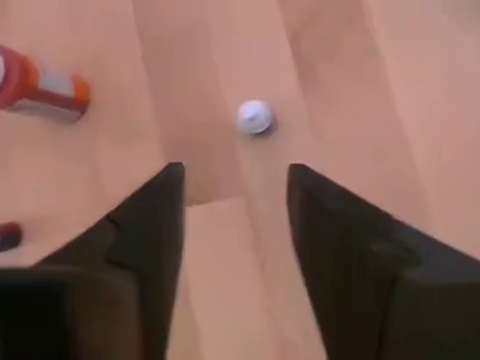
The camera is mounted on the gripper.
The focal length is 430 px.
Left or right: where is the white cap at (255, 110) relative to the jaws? right
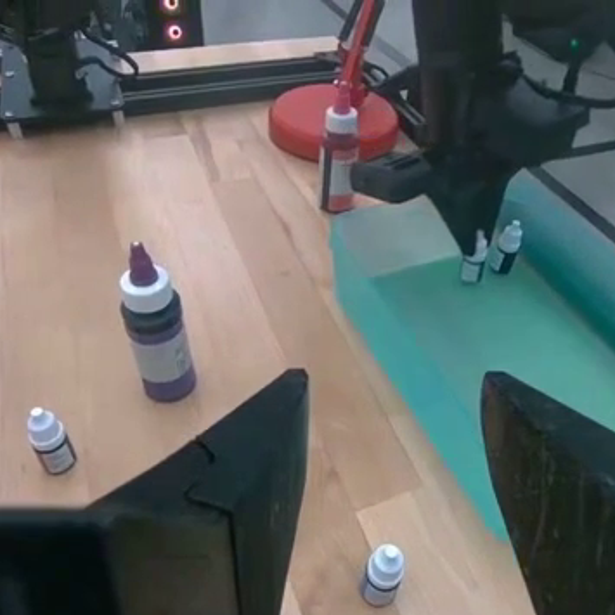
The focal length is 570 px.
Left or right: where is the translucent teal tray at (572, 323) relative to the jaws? right
